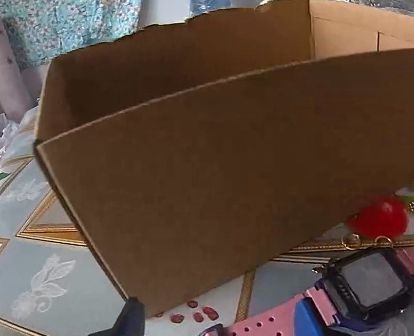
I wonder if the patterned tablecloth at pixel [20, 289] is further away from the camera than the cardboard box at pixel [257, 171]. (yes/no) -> Yes
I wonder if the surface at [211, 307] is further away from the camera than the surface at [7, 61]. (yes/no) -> No
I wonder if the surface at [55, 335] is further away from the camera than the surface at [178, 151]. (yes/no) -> Yes
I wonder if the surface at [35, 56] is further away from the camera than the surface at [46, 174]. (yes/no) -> Yes
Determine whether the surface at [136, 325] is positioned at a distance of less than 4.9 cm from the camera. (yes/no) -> No
